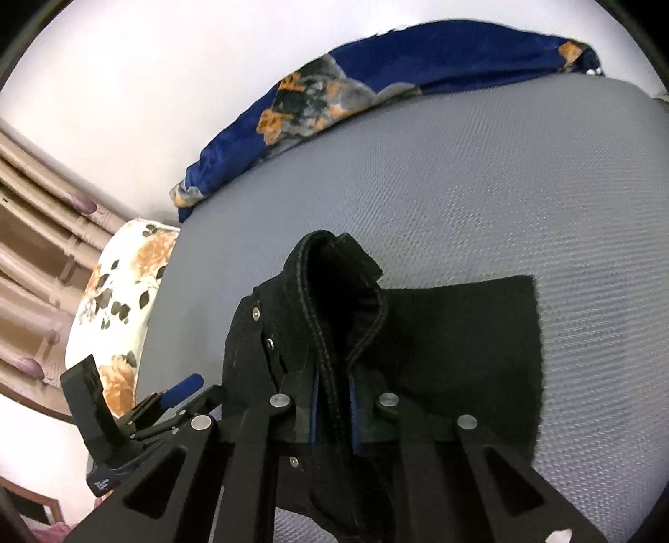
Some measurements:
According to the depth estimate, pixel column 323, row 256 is 0.121 m from the camera.
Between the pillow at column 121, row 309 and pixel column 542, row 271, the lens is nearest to pixel column 542, row 271.
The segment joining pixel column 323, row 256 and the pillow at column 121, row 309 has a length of 0.719 m.
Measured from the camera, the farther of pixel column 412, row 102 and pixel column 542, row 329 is pixel column 412, row 102.
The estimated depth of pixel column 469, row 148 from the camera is 0.226 m.
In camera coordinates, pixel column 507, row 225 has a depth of 0.178 m.
